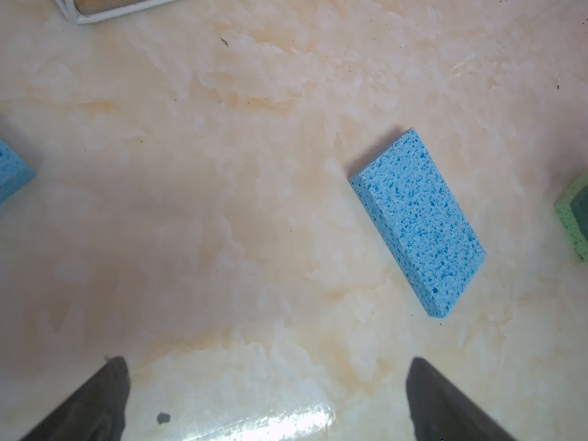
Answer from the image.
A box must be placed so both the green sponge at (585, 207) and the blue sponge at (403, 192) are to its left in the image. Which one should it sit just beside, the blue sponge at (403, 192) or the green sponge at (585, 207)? the green sponge
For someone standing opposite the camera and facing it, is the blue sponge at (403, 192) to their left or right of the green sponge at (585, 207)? right
